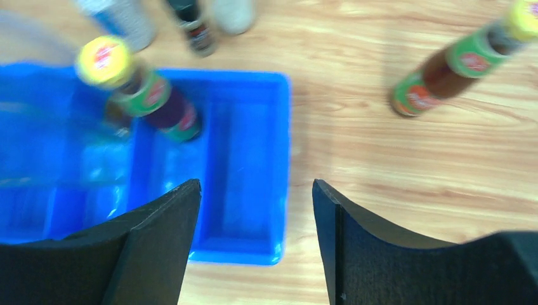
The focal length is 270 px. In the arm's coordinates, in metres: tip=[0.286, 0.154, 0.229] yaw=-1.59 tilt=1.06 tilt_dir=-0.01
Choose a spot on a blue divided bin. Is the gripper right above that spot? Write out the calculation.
Blue divided bin: pixel (88, 175)
Where the gripper would land: (264, 196)
Error right in the image ≈ -0.221 m
Error up in the image ≈ 0.025 m
Image right, in the arm's axes = (cos(yaw), sin(yaw)) = (cos(-1.59), sin(-1.59)) = (-0.019, -1.000)
Image up, in the arm's axes = (-sin(yaw), cos(yaw)) = (1.000, -0.019)
Move = error right · image right + error up · image up = -0.221 · (-0.019, -1.000) + 0.025 · (1.000, -0.019) = (0.029, 0.221) m
New position = tip + move = (0.286, 0.154) + (0.029, 0.221) = (0.315, 0.375) m
Length of the move = √(0.029² + 0.221²) = 0.223 m
Lined up (within 0.02 m)? 0.223 ≥ 0.02, so no
